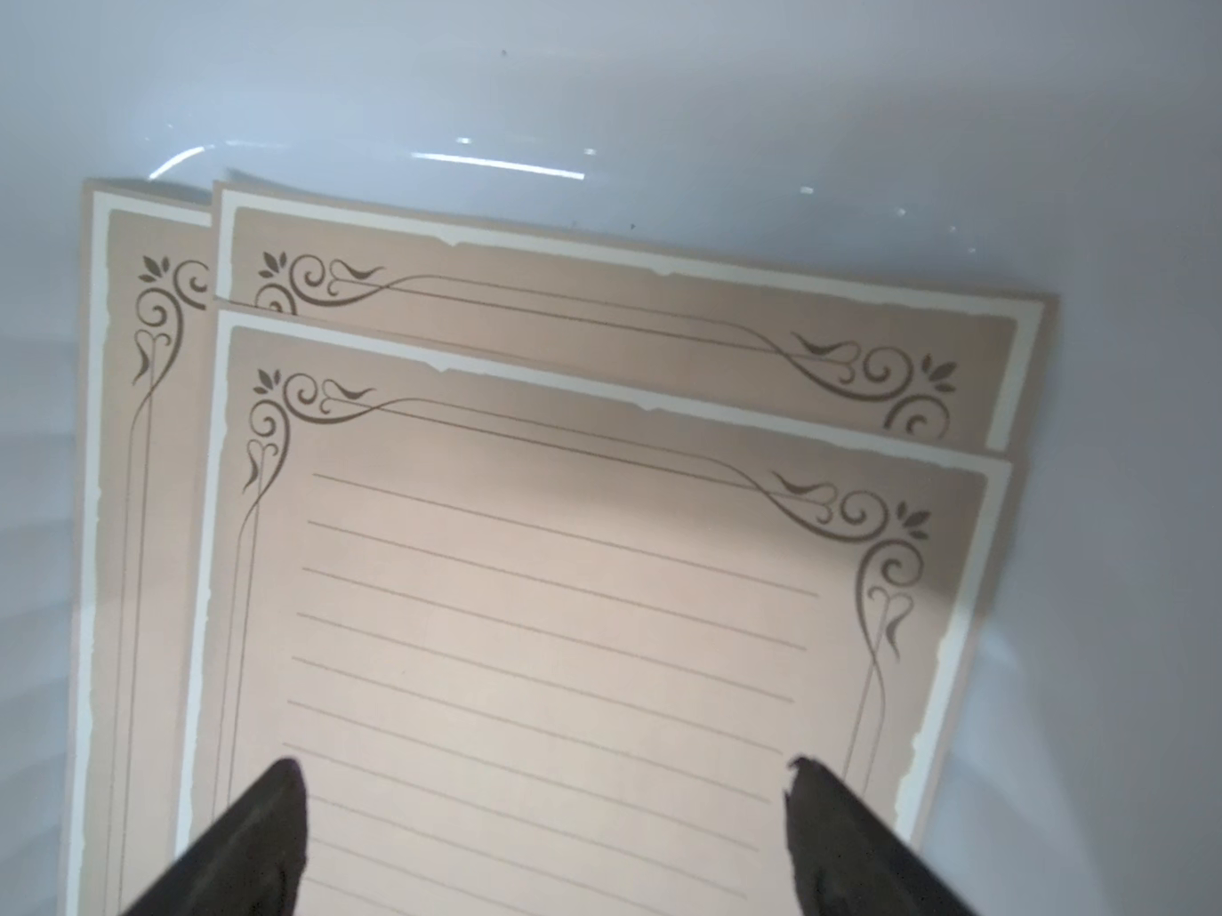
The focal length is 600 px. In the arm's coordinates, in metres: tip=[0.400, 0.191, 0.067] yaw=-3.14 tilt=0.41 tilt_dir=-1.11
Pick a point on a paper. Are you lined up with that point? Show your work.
Paper: at (547, 604)
Where the gripper would land: (588, 642)
Error right in the image ~ -0.010 m
Error up in the image ~ 0.008 m
Image right, in the arm's axes = (cos(yaw), sin(yaw)) = (cos(-3.14), sin(-3.14)) = (-1.000, -0.002)
Image up, in the arm's axes = (-sin(yaw), cos(yaw)) = (0.002, -1.000)
Move = error right * image right + error up * image up = -0.010 * (-1.000, -0.002) + 0.008 * (0.002, -1.000) = (0.010, -0.008) m
New position = tip + move = (0.400, 0.191) + (0.010, -0.008) = (0.410, 0.183) m
Distance to move = sqrt(0.010**2 + (-0.008)**2) = 0.013 m
Lined up (within 0.02 m)? 0.013 < 0.02, so yes
